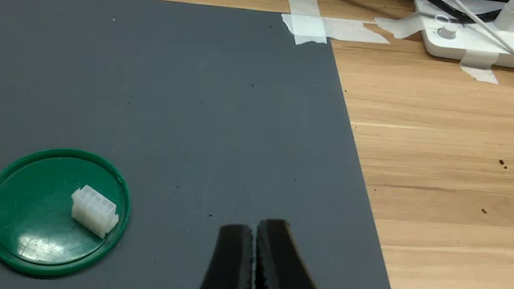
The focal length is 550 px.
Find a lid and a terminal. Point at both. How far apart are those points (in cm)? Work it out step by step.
Lid: pixel (26, 244), depth: about 31.9 cm
Terminal: pixel (94, 210), depth: about 32.1 cm
Difference across the image: about 4.3 cm
Depth difference = 32.1 - 31.9 = 0.2 cm
Straight-line distance = sqrt(difference across the image^2 + depth difference^2) = sqrt(4.3^2 + 0.2^2) = 4.3 cm
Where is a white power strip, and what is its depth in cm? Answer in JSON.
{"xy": [464, 36], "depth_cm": 50.5}
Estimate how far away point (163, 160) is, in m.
0.379
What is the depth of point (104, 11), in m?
0.478
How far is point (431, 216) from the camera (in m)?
0.379
